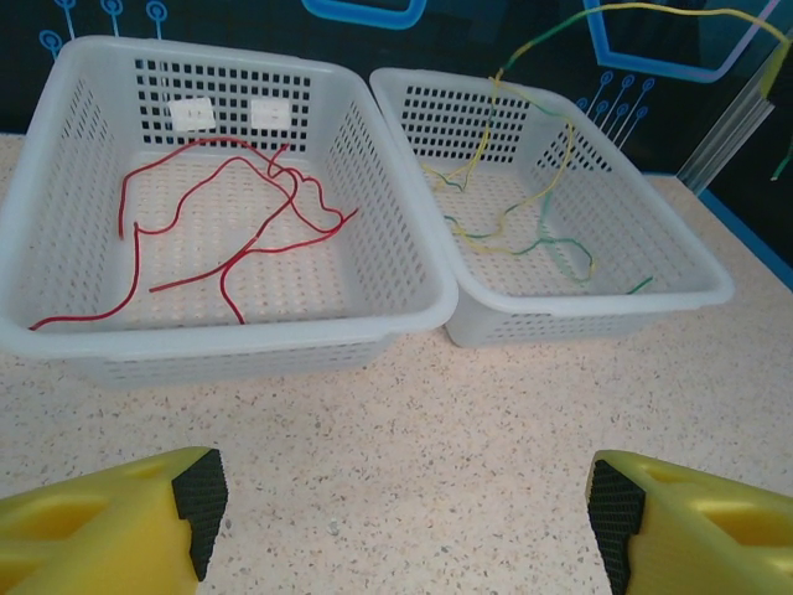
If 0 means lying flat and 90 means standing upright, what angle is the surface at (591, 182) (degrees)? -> Roughly 76 deg.
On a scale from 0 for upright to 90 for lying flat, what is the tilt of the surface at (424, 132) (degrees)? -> Roughly 12 deg.
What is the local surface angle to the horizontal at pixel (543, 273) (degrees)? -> Roughly 1 deg.
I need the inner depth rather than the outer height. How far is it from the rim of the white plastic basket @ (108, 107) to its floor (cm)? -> Roughly 10cm.
